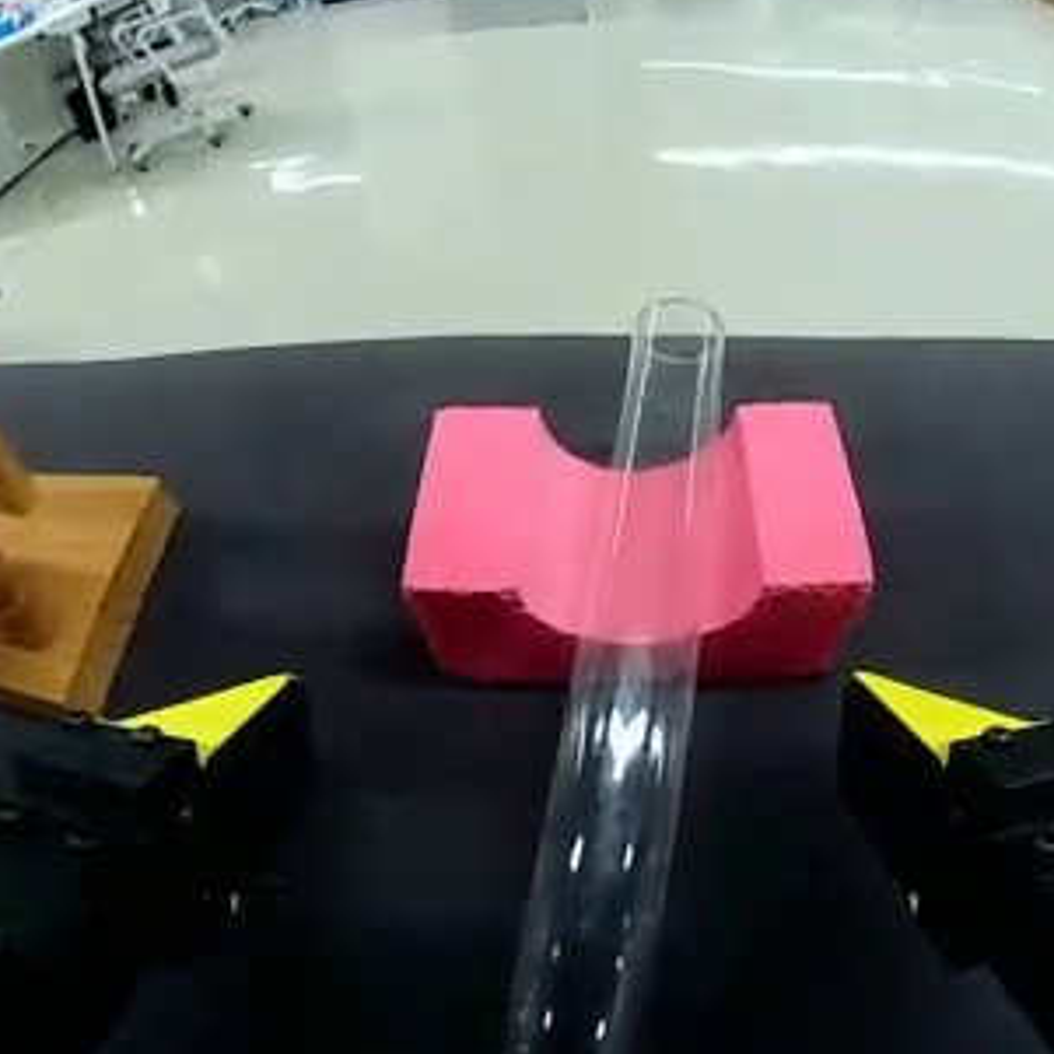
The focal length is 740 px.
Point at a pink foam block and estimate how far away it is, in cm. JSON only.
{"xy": [495, 583], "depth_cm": 12.1}
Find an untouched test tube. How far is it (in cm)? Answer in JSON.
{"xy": [635, 635], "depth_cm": 12.8}
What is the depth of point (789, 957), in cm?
10.1
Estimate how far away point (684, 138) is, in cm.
222.5
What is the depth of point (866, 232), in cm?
180.2
